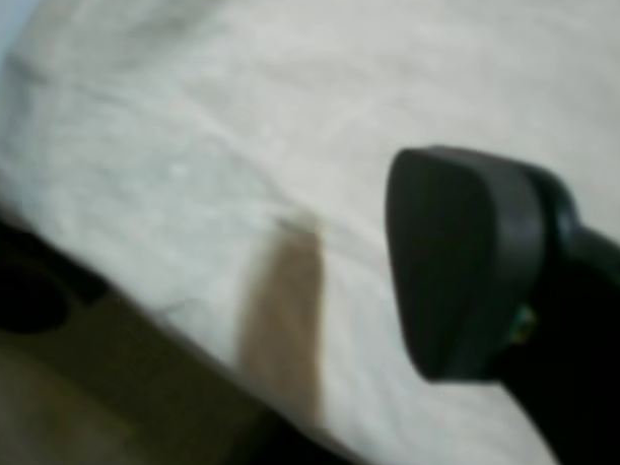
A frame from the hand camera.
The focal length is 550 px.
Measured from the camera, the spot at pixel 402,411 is 17.3 centimetres away.
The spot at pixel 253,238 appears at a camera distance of 16.2 centimetres.
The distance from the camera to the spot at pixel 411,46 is 15.7 centimetres.
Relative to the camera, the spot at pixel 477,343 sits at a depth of 8.0 centimetres.
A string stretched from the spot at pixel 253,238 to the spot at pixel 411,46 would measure 6.8 centimetres.
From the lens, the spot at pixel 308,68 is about 15.6 centimetres away.
